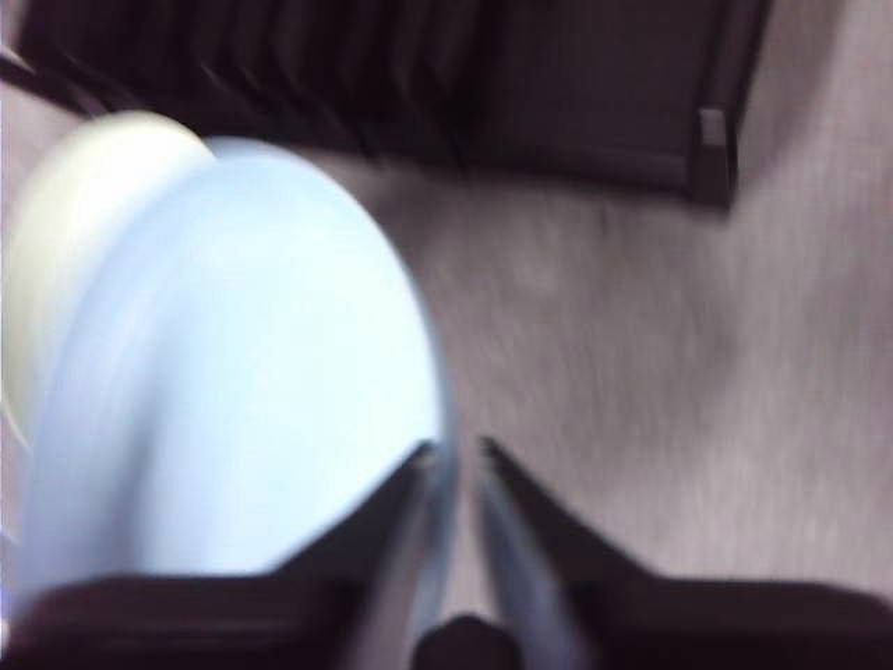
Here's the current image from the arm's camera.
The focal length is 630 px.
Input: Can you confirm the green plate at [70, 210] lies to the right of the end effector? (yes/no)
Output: No.
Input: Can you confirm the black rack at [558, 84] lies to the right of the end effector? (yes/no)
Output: Yes.
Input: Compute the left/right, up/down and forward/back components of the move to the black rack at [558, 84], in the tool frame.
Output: 46 mm right; 74 mm up; 187 mm forward.
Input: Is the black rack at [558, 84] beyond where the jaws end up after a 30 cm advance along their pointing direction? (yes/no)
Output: No.
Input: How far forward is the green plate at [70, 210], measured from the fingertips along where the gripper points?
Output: Approx. 187 mm.
